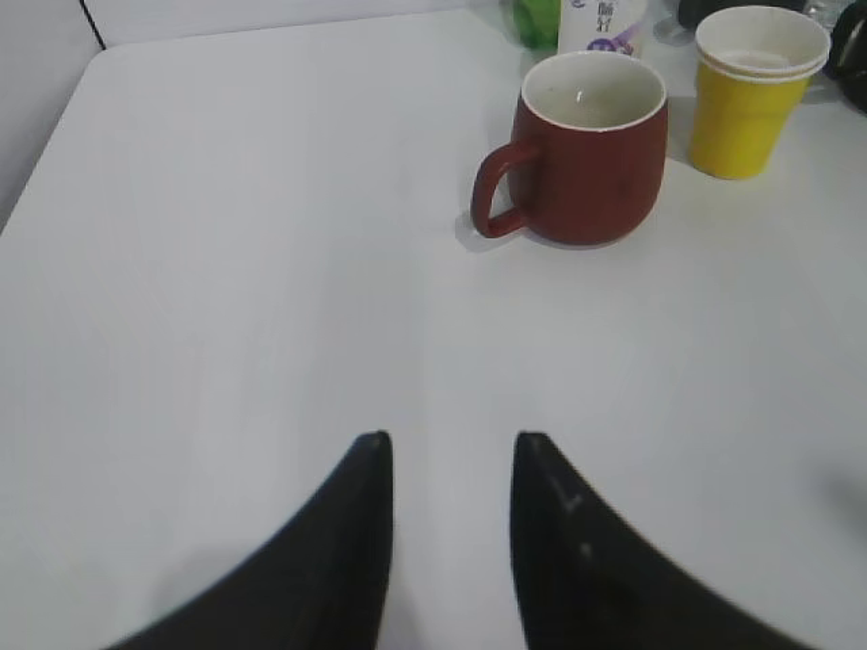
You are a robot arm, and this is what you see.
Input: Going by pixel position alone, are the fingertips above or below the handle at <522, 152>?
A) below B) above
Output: A)
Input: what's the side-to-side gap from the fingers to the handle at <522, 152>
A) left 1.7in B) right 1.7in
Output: B)
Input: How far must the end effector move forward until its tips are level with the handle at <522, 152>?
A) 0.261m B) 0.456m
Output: A)
